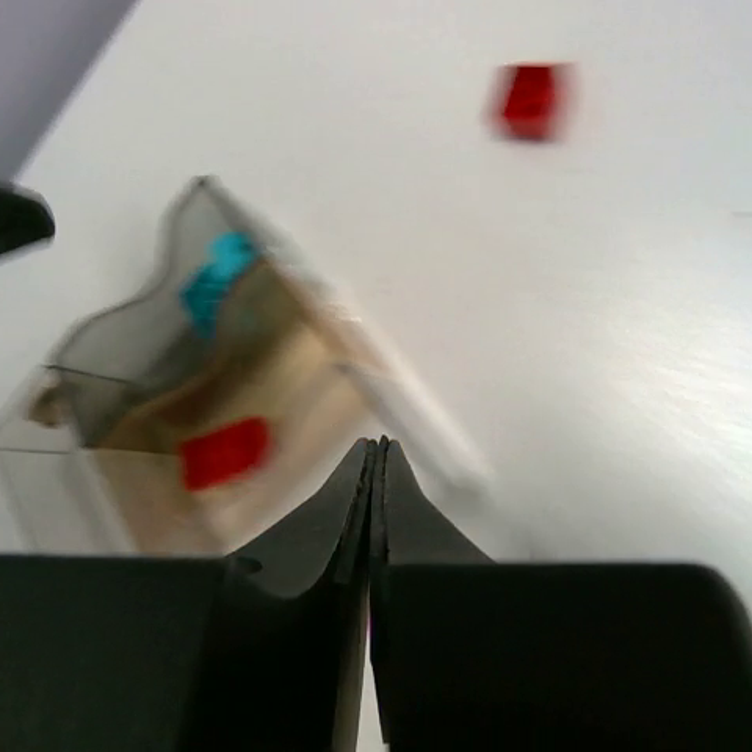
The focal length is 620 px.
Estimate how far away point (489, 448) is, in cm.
32.4
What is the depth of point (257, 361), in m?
0.39
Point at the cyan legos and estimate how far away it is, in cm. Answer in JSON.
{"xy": [220, 271], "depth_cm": 37.8}
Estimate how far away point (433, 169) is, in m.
0.37
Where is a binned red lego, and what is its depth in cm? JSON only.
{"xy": [224, 451], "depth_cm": 36.9}
